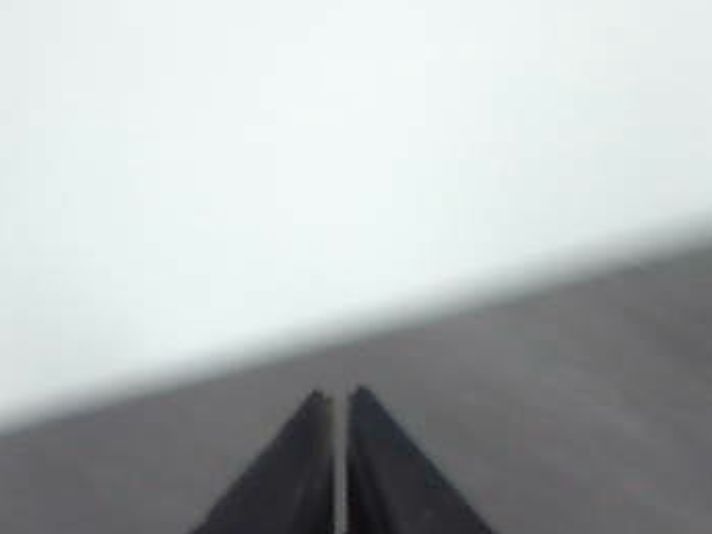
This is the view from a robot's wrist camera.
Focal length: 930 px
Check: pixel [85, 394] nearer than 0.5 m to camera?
no
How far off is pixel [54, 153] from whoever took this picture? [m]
The distance from the camera to pixel [54, 153] is 0.661 m.
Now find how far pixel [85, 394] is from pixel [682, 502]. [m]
The distance of pixel [682, 502] from pixel [85, 394] is about 0.439 m.
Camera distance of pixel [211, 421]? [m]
The image puts pixel [211, 421] at a depth of 0.723 m.
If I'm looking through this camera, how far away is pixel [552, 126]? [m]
The range from the camera to pixel [552, 126] is 0.826 m.
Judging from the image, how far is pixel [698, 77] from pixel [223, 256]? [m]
The estimated distance from pixel [223, 256] to pixel [698, 77] is 0.474 m.
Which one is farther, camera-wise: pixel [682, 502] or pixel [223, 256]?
Of pixel [682, 502] and pixel [223, 256], the one farther from the camera is pixel [223, 256].
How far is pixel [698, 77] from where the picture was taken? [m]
The depth of pixel [698, 77] is 0.870 m.
